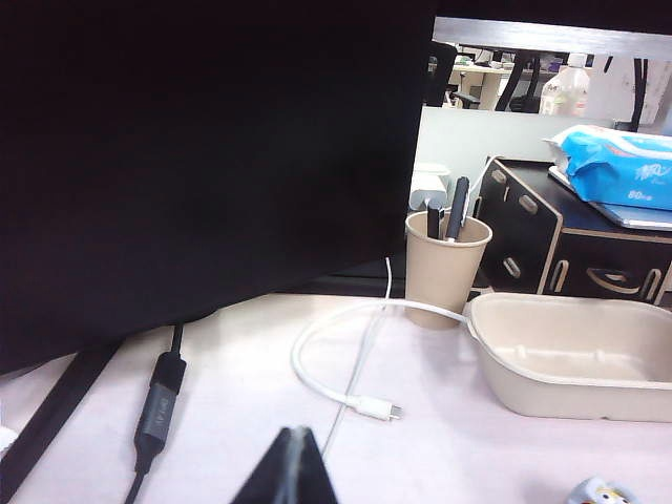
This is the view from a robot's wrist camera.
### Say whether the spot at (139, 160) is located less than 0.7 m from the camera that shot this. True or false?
True.

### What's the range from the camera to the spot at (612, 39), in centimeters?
38.4 cm.

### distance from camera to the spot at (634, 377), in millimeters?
Its depth is about 392 mm.

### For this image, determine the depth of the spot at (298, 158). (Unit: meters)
Around 0.345 m.

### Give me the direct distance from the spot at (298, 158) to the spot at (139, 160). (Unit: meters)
The distance is about 0.109 m.

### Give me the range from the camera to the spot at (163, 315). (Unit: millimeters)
Somewhere near 341 mm.

